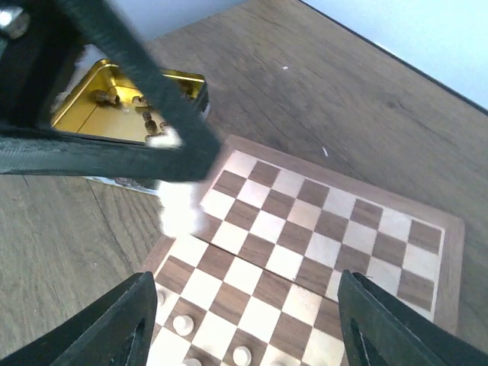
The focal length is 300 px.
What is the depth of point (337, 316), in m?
0.269
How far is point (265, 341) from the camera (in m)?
0.261
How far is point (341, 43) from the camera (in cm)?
53.4
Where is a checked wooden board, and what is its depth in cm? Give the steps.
Position in the image: (292, 223)
Edges: (152, 251), (462, 251)
Span in the image = 462 - 152 = 310 px
Real span ~ 31.8 cm
Depth = focal length * real span / span in the image = 300 * 31.8 / 310 = 30.8 cm
